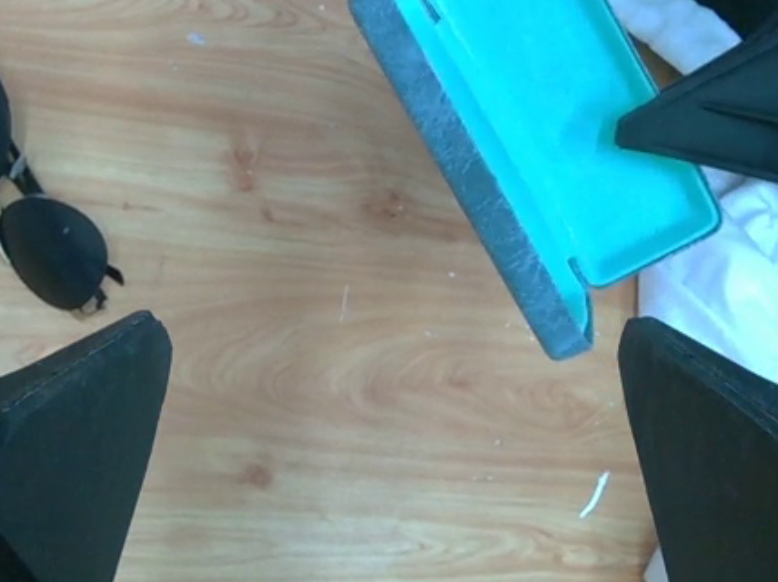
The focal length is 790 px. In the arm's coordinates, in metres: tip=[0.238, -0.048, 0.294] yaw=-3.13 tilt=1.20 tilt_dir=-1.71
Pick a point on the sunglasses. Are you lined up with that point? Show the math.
Sunglasses: at (11, 203)
Spot straight below the gripper: (204, 412)
Offset right in the picture ≈ -0.103 m
Offset up in the picture ≈ 0.093 m
Picture right, in the arm's axes = (cos(yaw), sin(yaw)) = (cos(-3.13), sin(-3.13)) = (-1.000, -0.012)
Picture up, in the arm's axes = (-sin(yaw), cos(yaw)) = (0.012, -1.000)
Move = offset right × picture right + offset up × picture up = -0.103 × (-1.000, -0.012) + 0.093 × (0.012, -1.000) = (0.104, -0.092) m
New position = tip + move = (0.238, -0.048) + (0.104, -0.092) = (0.342, -0.140) m
Distance to move = √(0.104² + (-0.092)²) = 0.139 m
Lined up (within 0.02 m)? 0.139 ≥ 0.02, so no
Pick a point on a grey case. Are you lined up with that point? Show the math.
Grey case: at (555, 113)
Spot straight below the gripper: (204, 412)
Offset right in the picture ≈ 0.121 m
Offset up in the picture ≈ 0.125 m
Picture right, in the arm's axes = (cos(yaw), sin(yaw)) = (cos(-3.13), sin(-3.13)) = (-1.000, -0.012)
Picture up, in the arm's axes = (-sin(yaw), cos(yaw)) = (0.012, -1.000)
Move = offset right × picture right + offset up × picture up = 0.121 × (-1.000, -0.012) + 0.125 × (0.012, -1.000) = (-0.119, -0.126) m
New position = tip + move = (0.238, -0.048) + (-0.119, -0.126) = (0.119, -0.174) m
Distance to move = √((-0.119)² + (-0.126)²) = 0.173 m
Lined up (within 0.02 m)? 0.173 ≥ 0.02, so no
